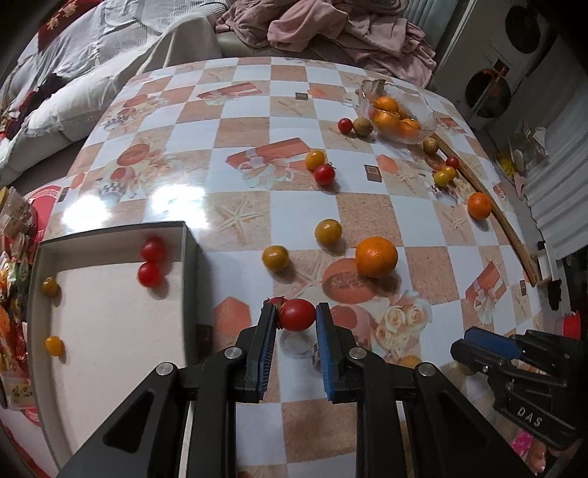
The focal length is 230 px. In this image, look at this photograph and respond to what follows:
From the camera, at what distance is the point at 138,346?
143 mm

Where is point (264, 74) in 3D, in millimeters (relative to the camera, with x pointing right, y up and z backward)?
(-58, 318, -314)

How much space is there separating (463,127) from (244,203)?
1.657ft

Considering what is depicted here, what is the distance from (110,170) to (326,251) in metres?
0.289

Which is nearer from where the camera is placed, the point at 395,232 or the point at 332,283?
the point at 332,283

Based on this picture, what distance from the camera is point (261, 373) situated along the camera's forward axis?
0.233 feet

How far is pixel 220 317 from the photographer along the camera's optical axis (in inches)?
6.63

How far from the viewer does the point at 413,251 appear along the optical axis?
0.213 metres

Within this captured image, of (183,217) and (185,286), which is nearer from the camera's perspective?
(185,286)

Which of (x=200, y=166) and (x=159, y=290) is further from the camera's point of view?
(x=200, y=166)

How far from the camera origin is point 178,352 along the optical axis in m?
0.148

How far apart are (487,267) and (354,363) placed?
27.8 cm

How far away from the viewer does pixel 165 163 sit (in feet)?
0.713

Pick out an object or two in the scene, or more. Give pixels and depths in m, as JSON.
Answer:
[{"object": "white box", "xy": [110, 316], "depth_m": 0.147}, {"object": "red cherry tomato", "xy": [298, 314], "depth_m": 0.123}]

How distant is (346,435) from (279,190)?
23.7 centimetres

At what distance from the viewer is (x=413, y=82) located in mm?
580

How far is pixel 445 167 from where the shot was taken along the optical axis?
0.255 m

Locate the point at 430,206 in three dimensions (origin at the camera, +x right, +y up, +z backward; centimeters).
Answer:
(16.5, 5.5, -24.1)
